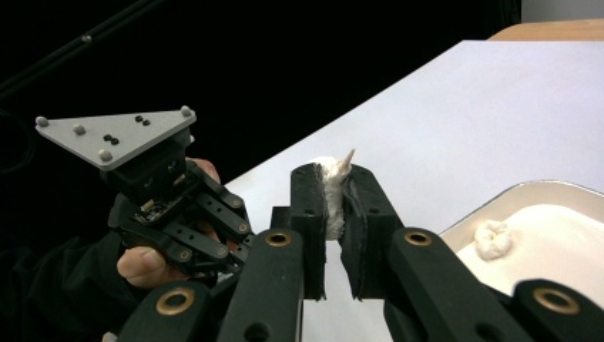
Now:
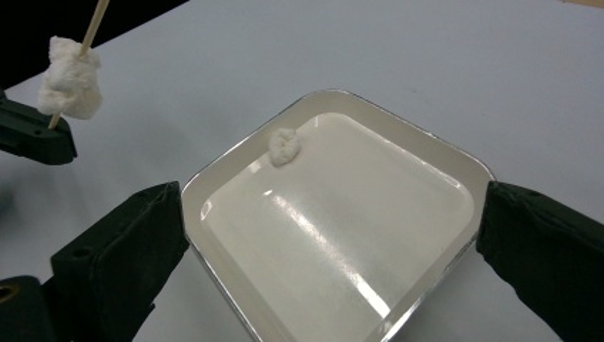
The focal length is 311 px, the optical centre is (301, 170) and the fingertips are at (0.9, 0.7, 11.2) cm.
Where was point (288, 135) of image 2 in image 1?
[498, 227]
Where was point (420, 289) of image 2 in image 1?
out of view
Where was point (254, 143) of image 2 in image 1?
[458, 234]
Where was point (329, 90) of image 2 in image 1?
[544, 181]
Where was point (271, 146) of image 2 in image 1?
[478, 238]
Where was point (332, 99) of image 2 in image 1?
[548, 190]
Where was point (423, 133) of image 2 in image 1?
out of view
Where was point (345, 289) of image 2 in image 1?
out of view
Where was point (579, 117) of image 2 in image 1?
out of view
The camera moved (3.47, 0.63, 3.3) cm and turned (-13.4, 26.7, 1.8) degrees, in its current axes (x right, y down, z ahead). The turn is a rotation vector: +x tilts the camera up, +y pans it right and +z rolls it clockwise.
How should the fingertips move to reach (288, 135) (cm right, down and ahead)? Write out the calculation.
Same point in image 1: (498, 227)
Lens distortion: small
Corrected for the turn = (498, 227) rotated by (13.4, -26.7, -1.8) degrees = (331, 146)
Parallax in x = 331 − 288 = 43 px
Pixels from centre = 331 − 301 = 30 px
Depth = (focal length × move right − pixels from centre × move ahead) / parallax = (311 × 3.47 − 30 × 3.3) / 43 = (1079.17 − 99) / 43 = 980.17 / 43 = 22.8 cm
Right of the camera = (x − centre x) × depth / focal length = (288 − 301) × 22.8 / 311 = -1.0 cm
Down from the camera = (y − centre y) × depth / focal length = (135 − 170) × 22.8 / 311 = -2.6 cm
From the fingertips = (right, down, depth) − fingertips = (-1.0, -2.6, 22.8) − (0.9, 0.7, 11.2) = (-1.9, -3.3, 11.6) cm
If I closed now, would that point be between the fingertips? no
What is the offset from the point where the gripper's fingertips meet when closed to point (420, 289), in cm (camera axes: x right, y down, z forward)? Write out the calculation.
Same point in image 1: out of view, so can't triangulate
Estimated depth ≈ 14.4 cm
Right of the camera = (x − centre x) × depth / focal length = (420 − 301) × 14.4 / 311 = 5.5 cm
Down from the camera = (y − centre y) × depth / focal length = (289 − 170) × 14.4 / 311 = 5.5 cm
From the fingertips = (right, down, depth) − fingertips = (5.5, 5.5, 14.4) − (0.9, 0.7, 11.2) = (4.6, 4.8, 3.2) cm
If I closed now, would that point be between the fingertips? no
